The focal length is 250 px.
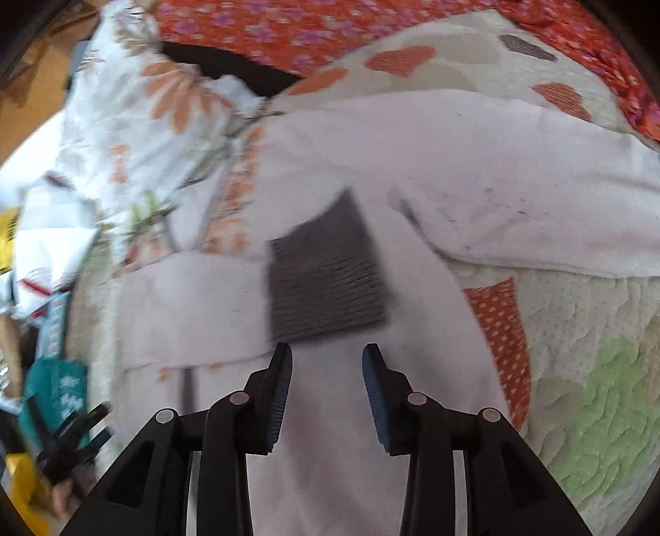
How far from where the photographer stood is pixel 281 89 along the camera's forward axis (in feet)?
1.057

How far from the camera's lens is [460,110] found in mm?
138

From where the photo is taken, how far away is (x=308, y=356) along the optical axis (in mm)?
137

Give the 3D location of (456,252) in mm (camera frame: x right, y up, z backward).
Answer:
(68, 16, -119)

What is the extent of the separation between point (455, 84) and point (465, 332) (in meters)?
0.208

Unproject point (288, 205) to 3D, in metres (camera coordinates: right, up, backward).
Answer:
(-0.028, 0.059, -0.182)

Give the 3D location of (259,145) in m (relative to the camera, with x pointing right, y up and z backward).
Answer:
(-0.071, 0.148, -0.238)

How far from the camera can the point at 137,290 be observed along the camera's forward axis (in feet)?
1.026

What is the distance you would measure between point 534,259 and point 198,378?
0.800 ft

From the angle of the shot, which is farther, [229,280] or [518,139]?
[229,280]

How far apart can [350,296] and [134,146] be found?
1.316 feet

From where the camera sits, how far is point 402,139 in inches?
6.06

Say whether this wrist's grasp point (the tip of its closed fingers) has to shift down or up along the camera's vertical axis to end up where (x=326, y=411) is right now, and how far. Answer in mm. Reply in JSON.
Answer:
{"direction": "down", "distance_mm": 30}

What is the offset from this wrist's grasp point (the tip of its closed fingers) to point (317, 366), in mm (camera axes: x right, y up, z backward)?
(-6, -9, -3)

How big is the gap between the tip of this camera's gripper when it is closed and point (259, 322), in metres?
0.055

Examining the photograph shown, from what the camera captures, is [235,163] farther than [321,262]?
Yes

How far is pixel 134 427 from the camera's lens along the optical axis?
0.222 meters

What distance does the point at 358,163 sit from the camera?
164mm

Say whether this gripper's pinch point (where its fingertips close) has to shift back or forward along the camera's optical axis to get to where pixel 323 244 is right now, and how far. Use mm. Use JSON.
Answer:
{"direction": "forward", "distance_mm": 27}

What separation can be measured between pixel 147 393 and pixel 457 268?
334mm

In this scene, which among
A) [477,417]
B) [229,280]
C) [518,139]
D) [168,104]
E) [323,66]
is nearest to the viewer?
[477,417]

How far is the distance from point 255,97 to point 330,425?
0.424 m

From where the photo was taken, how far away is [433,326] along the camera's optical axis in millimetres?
111

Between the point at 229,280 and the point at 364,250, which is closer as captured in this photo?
the point at 364,250

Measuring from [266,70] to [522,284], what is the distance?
438 mm

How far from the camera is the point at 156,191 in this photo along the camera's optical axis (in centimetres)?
32.9

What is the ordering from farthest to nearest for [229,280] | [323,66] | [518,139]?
1. [323,66]
2. [229,280]
3. [518,139]
